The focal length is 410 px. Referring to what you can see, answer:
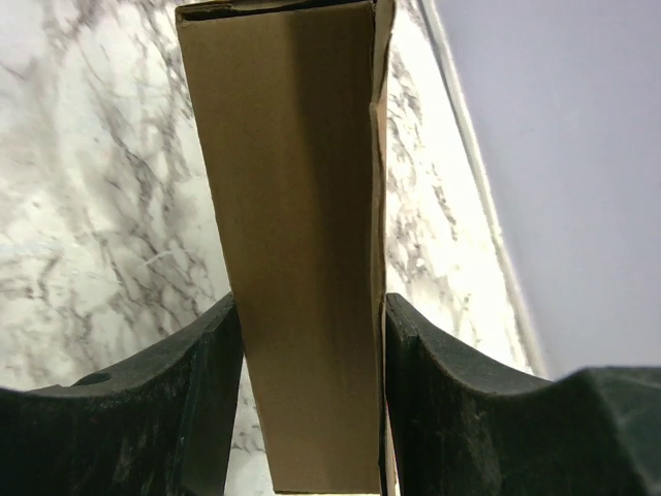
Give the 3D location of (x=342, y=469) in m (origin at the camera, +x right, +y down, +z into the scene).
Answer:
(0.004, 0.084, 0.155)

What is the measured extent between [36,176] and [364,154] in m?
0.241

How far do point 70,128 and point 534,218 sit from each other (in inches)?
19.43

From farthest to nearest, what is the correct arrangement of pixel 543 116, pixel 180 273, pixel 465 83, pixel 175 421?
pixel 465 83 > pixel 543 116 > pixel 180 273 > pixel 175 421

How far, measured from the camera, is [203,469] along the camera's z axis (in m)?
0.095

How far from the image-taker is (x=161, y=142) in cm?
29.9

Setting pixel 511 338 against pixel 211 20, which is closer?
pixel 211 20

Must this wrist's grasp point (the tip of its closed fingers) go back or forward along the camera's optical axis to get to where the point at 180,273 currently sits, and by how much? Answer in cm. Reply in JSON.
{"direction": "forward", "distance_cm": 13.7}

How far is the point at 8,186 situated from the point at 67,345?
0.101m

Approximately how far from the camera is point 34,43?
0.264m

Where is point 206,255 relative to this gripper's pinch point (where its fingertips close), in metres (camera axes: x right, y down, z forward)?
(-0.086, -0.014, 0.151)

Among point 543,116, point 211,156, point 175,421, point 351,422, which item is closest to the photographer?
point 175,421

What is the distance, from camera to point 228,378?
0.389 ft

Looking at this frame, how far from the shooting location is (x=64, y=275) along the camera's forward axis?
24.6 cm

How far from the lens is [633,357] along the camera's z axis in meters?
0.447

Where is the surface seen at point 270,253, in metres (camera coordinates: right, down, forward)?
(-0.018, 0.001, 0.119)

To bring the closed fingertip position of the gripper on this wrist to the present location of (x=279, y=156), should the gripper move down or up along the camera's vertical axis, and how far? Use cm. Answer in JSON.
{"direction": "up", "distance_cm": 4.3}

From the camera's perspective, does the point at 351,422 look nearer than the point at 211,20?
No

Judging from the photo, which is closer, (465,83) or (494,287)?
(494,287)

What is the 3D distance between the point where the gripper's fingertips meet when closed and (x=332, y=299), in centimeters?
2.7

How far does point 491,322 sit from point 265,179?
1.426 feet

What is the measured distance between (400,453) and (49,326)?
0.222m

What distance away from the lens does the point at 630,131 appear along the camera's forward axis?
0.415 m

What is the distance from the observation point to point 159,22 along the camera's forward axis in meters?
0.318

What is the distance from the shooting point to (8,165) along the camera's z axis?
0.242 metres

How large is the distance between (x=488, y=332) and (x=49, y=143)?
0.452m

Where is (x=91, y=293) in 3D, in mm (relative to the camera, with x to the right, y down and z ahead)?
(-151, 28, 252)
